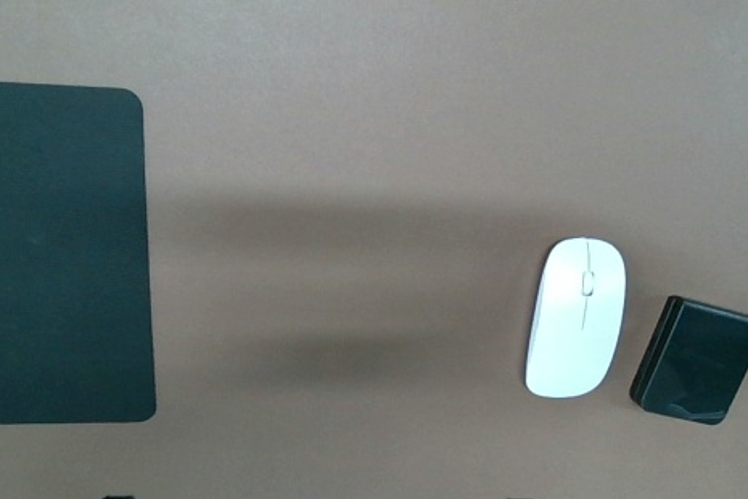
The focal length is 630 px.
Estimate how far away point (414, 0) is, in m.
0.352
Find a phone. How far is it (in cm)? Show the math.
Position in the image: (700, 359)
Edge pixels: (673, 417), (719, 308)
Size in the image = sqrt((719 - 673)^2 + (417 - 308)^2) = 118 px
True size ≈ 8.5 cm
Depth = focal length * true size / size in the image = 630 * 8.5 / 118 = 45.4 cm
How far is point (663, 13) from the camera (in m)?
0.373
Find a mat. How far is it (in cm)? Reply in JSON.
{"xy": [0, 245], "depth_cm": 35.8}
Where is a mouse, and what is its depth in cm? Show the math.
Position in the image: (579, 317)
Edge pixels: (563, 398), (592, 238)
Size in the image = sqrt((592 - 563)^2 + (398 - 238)^2) = 163 px
True size ≈ 11.2 cm
Depth = focal length * true size / size in the image = 630 * 11.2 / 163 = 43.3 cm
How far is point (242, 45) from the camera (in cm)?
34.6
